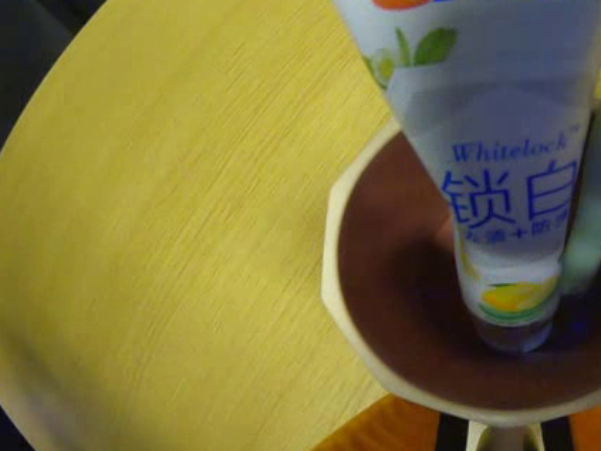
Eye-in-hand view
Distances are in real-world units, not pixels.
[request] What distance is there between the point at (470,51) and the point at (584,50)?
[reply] 0.016 metres
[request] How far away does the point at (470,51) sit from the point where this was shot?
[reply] 0.050 metres
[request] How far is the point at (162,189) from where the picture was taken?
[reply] 0.289 metres
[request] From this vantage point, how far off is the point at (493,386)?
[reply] 0.089 metres
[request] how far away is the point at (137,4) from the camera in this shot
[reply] 0.375 metres
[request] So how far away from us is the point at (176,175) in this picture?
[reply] 0.286 metres
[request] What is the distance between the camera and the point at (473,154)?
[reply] 0.062 metres
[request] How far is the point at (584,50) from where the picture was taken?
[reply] 0.046 metres
